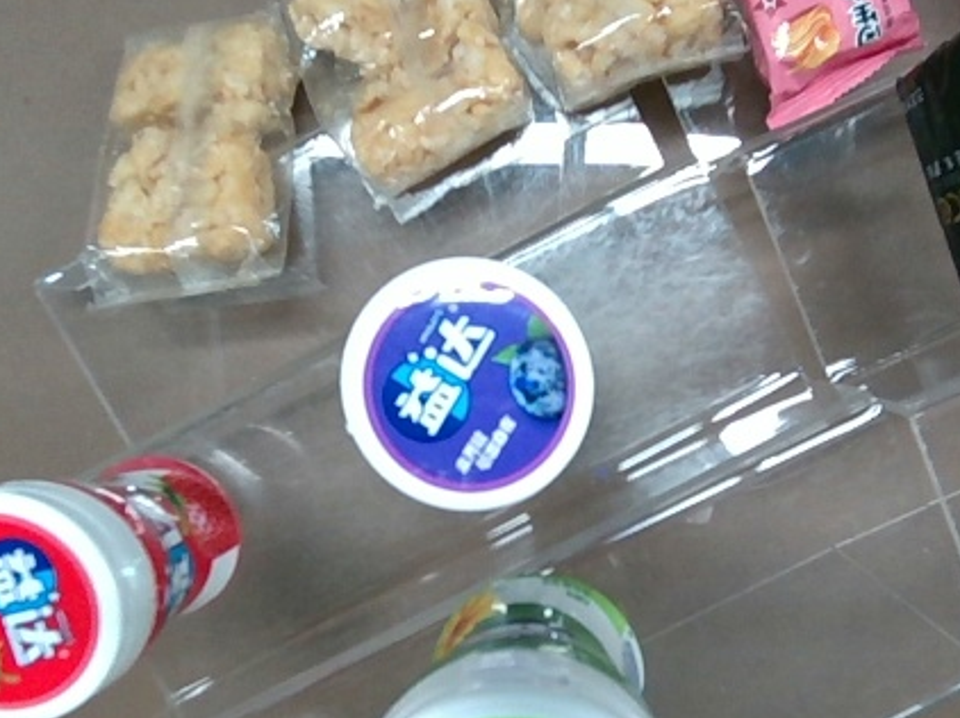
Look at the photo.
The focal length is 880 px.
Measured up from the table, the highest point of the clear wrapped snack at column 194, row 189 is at 5.6 cm.
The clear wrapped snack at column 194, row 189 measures 6.3 cm across.
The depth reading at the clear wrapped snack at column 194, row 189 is 29.8 cm.
